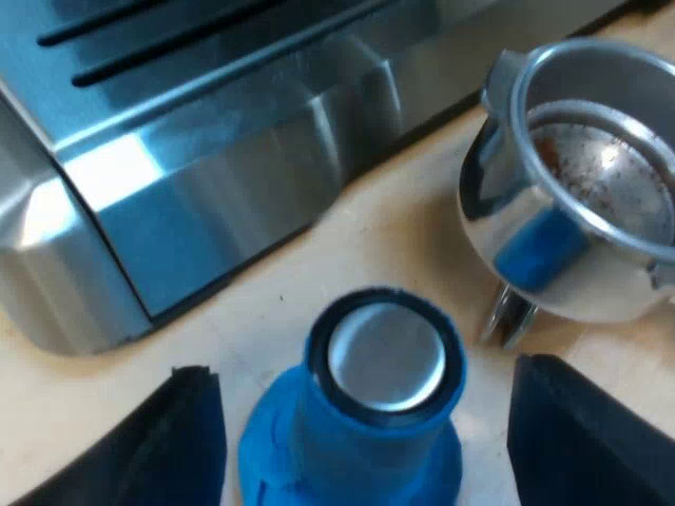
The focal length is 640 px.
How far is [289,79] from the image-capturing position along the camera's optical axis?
14.9 cm

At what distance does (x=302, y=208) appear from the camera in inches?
6.57

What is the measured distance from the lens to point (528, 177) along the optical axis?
124 mm

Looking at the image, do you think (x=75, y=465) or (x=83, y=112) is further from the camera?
(x=83, y=112)

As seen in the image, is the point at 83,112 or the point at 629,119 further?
the point at 629,119

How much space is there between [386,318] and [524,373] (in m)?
0.028

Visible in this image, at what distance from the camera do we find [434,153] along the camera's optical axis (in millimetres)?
213

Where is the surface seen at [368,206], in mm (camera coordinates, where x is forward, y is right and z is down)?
(199, 7, -20)

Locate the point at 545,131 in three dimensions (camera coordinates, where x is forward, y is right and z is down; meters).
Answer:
(0.153, 0.047, -0.033)

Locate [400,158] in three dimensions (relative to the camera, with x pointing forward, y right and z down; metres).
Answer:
(0.211, 0.018, -0.036)

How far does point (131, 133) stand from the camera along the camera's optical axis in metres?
0.133

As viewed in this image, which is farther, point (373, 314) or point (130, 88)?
point (130, 88)

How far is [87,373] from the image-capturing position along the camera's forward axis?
0.530ft

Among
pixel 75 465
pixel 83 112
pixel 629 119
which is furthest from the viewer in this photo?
pixel 629 119

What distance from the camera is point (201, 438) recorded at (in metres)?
0.108

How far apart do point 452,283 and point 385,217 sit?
29 mm

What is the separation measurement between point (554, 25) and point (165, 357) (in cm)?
15.5

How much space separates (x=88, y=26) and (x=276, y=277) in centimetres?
7.8

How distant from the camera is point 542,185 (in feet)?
0.401

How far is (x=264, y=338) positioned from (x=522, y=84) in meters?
0.090

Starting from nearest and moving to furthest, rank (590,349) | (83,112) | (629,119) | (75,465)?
(75,465), (83,112), (629,119), (590,349)

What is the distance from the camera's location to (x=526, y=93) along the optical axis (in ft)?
0.433

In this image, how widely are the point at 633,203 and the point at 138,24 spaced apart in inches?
4.80
